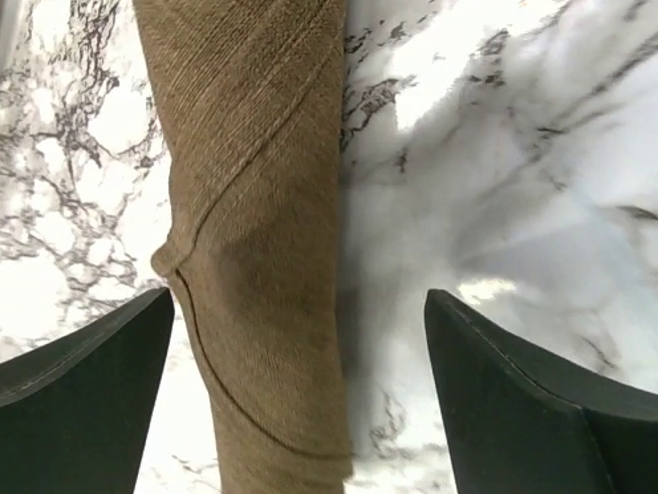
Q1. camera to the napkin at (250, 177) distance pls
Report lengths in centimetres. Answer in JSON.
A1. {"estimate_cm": 13.5}

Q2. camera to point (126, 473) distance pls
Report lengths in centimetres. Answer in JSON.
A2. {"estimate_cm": 11.6}

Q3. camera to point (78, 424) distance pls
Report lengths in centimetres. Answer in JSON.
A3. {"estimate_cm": 9.3}

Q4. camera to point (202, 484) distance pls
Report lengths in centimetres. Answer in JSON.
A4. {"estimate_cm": 30.2}

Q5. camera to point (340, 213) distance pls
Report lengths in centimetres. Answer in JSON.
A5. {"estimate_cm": 17.4}

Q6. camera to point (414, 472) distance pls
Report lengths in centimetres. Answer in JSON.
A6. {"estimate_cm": 20.8}

